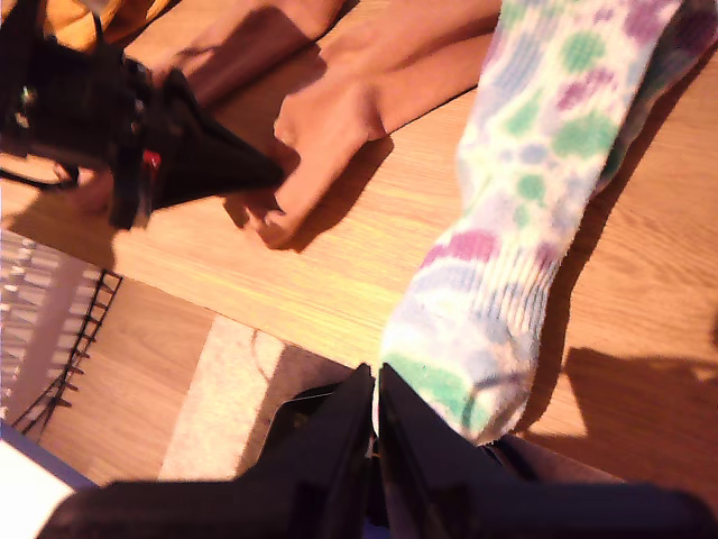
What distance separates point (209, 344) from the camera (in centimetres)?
123.1

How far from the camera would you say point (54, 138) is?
248 mm

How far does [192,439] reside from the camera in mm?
1193

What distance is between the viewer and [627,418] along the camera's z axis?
0.24 meters

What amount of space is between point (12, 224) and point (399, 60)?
0.34 metres

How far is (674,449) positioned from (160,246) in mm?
329

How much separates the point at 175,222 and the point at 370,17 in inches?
7.61

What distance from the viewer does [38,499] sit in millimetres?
350

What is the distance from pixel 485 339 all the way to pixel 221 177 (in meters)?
0.19

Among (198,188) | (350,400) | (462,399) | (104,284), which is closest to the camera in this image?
(350,400)

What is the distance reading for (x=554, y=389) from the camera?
256mm

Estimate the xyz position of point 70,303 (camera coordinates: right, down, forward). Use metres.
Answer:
(-0.760, 0.080, 1.308)

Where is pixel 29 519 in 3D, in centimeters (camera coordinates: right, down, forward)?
(-23.1, 17.0, 34.7)

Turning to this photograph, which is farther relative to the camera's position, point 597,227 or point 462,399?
point 597,227

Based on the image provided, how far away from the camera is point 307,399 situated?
3.246 feet

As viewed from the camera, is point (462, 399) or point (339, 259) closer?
point (462, 399)

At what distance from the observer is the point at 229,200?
34.8cm

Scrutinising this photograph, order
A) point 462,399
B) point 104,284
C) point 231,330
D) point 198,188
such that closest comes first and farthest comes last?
point 462,399, point 198,188, point 231,330, point 104,284

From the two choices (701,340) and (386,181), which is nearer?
(701,340)

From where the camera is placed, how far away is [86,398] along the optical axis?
4.392 ft

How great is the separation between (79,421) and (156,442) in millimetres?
267

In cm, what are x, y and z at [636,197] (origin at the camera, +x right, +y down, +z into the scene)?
(13.7, -3.8, 25.8)

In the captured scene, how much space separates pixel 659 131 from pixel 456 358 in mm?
161
